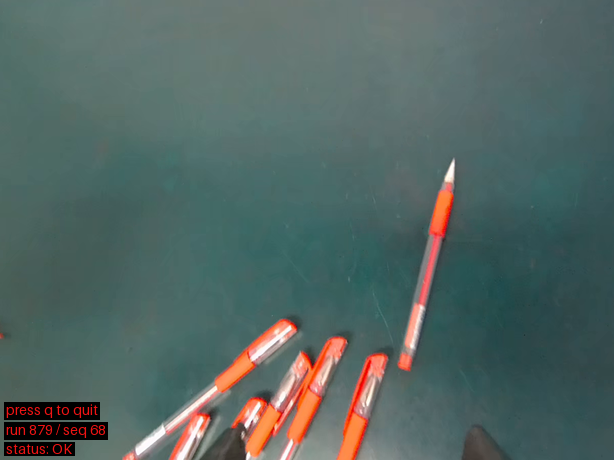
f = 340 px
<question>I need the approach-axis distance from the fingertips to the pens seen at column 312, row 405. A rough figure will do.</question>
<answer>approx. 9 centimetres</answer>
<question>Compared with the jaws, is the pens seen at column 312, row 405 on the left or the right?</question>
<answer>left</answer>
